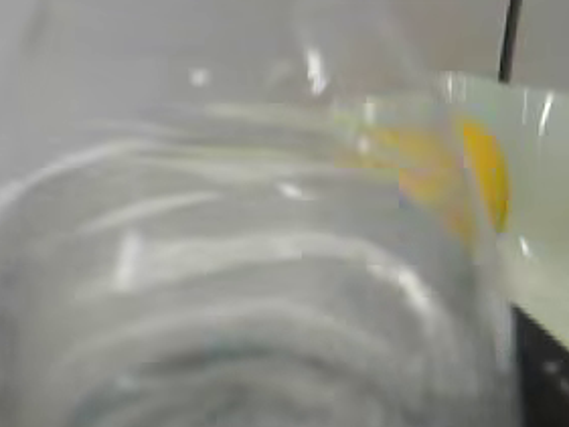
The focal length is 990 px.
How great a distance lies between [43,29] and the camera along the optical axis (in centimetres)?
38.3

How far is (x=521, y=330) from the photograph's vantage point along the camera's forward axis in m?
0.109

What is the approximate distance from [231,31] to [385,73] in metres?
0.062

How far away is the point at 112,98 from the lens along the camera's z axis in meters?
0.376

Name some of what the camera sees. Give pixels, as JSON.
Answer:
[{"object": "bottle", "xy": [215, 260]}]

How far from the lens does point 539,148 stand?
14.56 inches

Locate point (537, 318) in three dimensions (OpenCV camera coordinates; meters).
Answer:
(0.085, 0.035, 0.352)

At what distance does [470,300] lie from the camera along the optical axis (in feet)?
1.074

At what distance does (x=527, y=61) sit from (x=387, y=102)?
0.177 ft

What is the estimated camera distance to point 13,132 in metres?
0.376

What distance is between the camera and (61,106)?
376 millimetres

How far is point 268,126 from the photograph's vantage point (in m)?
0.374

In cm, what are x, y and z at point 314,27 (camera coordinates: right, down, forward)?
(1.2, -7.3, 38.6)
